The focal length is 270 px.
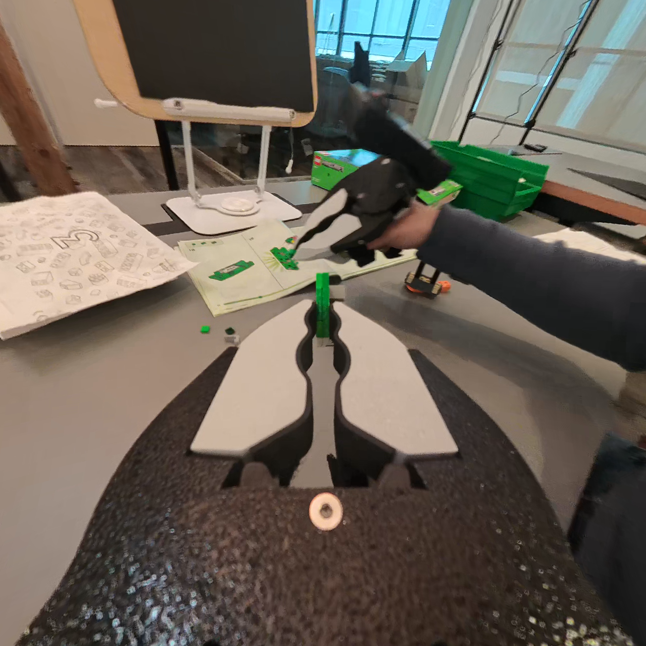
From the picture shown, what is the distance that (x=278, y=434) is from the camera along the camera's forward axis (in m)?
0.067

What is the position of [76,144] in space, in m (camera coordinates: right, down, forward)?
(-2.495, -1.810, 2.743)

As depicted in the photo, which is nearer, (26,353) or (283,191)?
(26,353)

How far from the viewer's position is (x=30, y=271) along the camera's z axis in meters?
0.272

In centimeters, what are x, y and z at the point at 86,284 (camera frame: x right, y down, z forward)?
(-24.6, -4.0, 28.2)

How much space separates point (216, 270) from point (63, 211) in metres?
0.188

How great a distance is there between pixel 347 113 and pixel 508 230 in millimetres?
205

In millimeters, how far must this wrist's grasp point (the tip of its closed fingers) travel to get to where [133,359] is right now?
220

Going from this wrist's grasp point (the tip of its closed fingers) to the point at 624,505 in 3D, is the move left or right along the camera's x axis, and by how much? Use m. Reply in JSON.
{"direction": "right", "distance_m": 0.235}

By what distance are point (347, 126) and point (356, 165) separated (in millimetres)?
485

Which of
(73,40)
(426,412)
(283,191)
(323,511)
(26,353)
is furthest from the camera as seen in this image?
(73,40)

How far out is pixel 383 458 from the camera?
0.066 meters

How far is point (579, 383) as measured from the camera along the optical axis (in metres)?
0.322

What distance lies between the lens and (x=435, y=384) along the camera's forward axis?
0.082 meters

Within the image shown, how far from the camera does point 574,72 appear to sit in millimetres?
2948

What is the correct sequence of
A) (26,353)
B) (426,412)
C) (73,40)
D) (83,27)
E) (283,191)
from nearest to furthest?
(426,412)
(26,353)
(83,27)
(283,191)
(73,40)

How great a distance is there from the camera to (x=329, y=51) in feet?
15.270

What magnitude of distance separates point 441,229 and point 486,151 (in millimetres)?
767

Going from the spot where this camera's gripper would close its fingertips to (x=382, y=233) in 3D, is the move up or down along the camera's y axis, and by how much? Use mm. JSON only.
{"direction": "up", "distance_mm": 83}

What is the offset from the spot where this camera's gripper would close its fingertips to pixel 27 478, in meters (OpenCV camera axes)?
(-0.198, 0.113, 0.037)

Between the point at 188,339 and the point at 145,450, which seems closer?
the point at 145,450

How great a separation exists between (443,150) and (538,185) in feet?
0.957

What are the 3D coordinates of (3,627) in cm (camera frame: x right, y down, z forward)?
(-16.0, 15.3, 13.6)

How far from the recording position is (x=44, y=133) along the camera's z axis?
166.7 centimetres

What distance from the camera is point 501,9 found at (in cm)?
309.3

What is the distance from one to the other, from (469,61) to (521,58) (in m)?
0.564

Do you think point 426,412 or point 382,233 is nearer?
point 426,412
